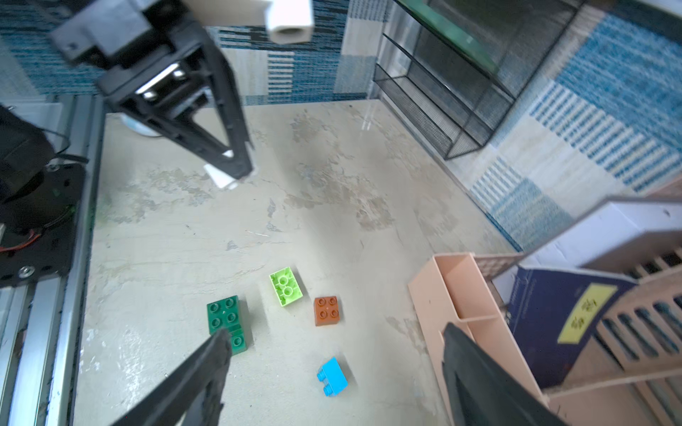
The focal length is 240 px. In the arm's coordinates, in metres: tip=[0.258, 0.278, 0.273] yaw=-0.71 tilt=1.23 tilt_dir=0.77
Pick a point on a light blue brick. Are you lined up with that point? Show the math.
Light blue brick: at (333, 377)
Spot straight below the gripper: (284, 414)
Offset right in the image ≈ 0.048 m
Offset up in the image ≈ 0.030 m
Image right, in the arm's axes = (cos(yaw), sin(yaw)) = (cos(-0.71), sin(-0.71)) = (0.758, -0.652)
Image up, in the arm's axes = (-sin(yaw), cos(yaw)) = (0.652, 0.758)
Move = offset right · image right + offset up · image up = 0.048 · (0.758, -0.652) + 0.030 · (0.652, 0.758) = (0.056, -0.009) m
Goal = tip + move = (0.258, 0.278) + (0.056, -0.009) = (0.314, 0.269) m
Length of the move = √(0.056² + (-0.009)²) = 0.057 m
Lined up (within 0.02 m)? 0.057 ≥ 0.02, so no
